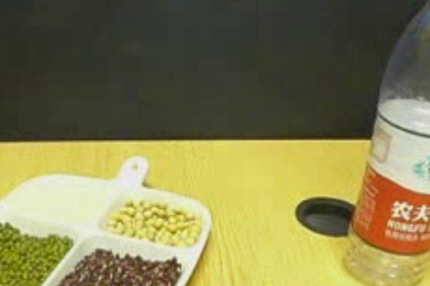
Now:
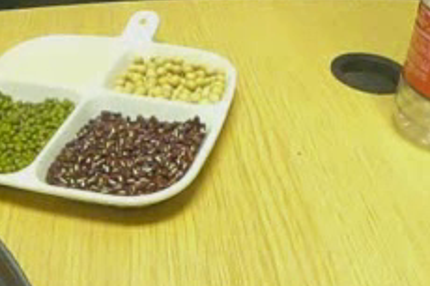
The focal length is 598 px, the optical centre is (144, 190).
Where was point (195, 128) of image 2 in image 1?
[172, 267]
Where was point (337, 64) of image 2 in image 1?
[301, 208]
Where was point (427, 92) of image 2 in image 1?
[369, 239]
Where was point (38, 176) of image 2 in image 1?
out of view
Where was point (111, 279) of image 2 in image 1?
out of view
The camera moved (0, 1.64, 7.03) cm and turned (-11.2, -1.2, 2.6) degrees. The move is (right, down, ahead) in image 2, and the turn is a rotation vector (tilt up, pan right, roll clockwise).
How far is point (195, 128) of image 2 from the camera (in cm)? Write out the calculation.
Match in image 1: (172, 267)
Lens distortion: too large to triangulate
Depth ≈ 33.1 cm
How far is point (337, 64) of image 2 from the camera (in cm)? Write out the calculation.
Match in image 1: (301, 208)
Lens distortion: too large to triangulate
Depth ≈ 41.3 cm
